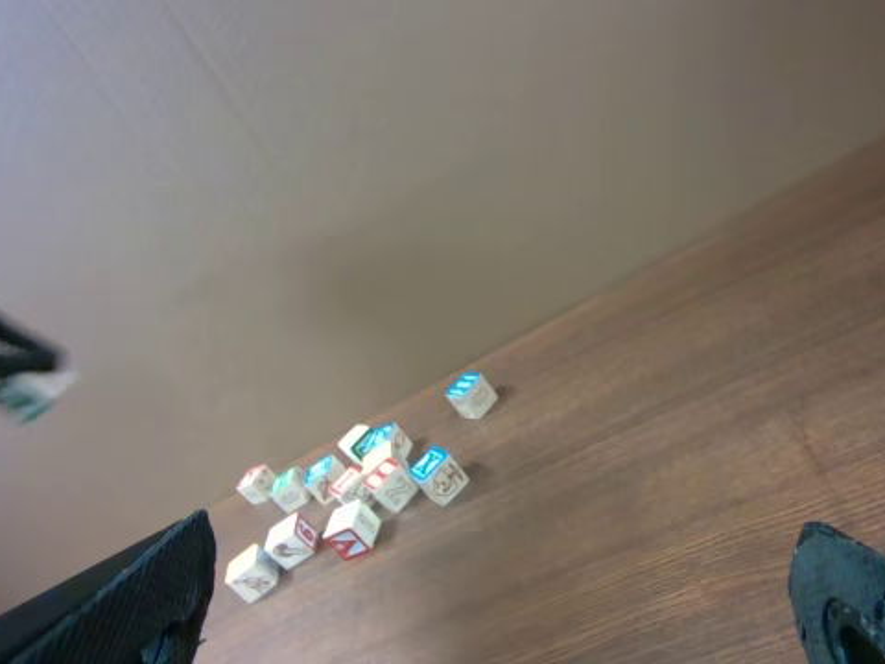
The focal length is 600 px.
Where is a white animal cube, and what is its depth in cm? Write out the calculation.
Location: (253, 570)
Endpoints: (235, 557), (268, 590)
Apparent span = √((268 - 235)² + (590 - 557)²) = 47 px
Physical span ≈ 4.0 cm
Depth = focal length · physical span / apparent span = 600 · 4.0 / 47 = 51.1 cm
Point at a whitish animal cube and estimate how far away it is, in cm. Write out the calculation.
Location: (437, 471)
Endpoints: (421, 457), (456, 493)
Apparent span = √((456 - 421)² + (493 - 457)²) = 50 px
Physical span ≈ 3.9 cm
Depth = focal length · physical span / apparent span = 600 · 3.9 / 50 = 46.8 cm
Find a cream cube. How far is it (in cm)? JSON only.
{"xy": [469, 393], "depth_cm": 54.4}
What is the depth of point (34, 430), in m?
0.719
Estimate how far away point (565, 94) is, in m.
0.544
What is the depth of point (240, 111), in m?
0.554
